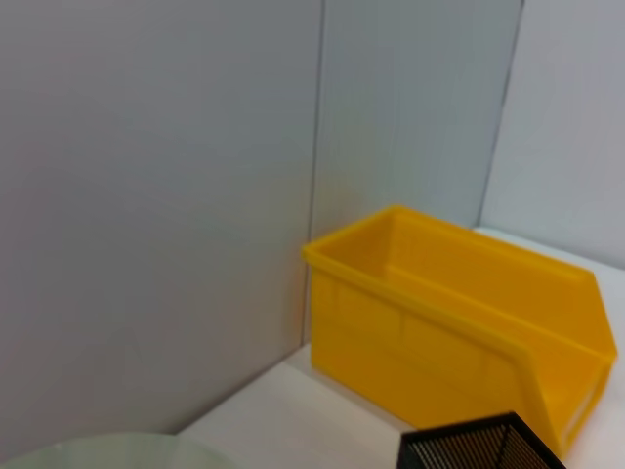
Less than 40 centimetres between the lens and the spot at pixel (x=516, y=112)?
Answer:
No.
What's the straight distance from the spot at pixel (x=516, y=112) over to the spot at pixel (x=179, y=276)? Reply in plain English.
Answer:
Straight-line distance, the spot at pixel (x=516, y=112) to the spot at pixel (x=179, y=276): 54.0 centimetres.
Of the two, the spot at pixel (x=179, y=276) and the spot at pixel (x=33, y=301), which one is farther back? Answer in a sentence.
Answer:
Checking the spot at pixel (x=179, y=276) against the spot at pixel (x=33, y=301), the farther from the camera turns out to be the spot at pixel (x=179, y=276).
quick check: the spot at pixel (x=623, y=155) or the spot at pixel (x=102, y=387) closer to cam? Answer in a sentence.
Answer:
Measured from the camera, the closer of the spot at pixel (x=623, y=155) and the spot at pixel (x=102, y=387) is the spot at pixel (x=102, y=387).
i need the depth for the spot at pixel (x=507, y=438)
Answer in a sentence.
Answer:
The camera is separated from the spot at pixel (x=507, y=438) by 33.2 centimetres.
